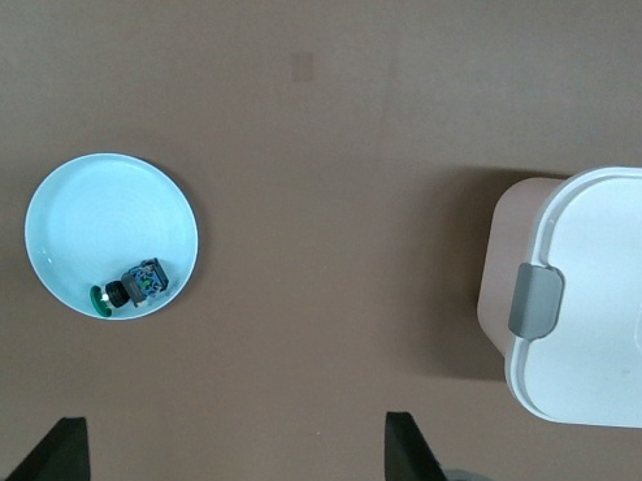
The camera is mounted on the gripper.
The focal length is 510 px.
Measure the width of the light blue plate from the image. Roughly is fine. about 19 centimetres
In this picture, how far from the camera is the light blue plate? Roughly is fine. about 55 centimetres
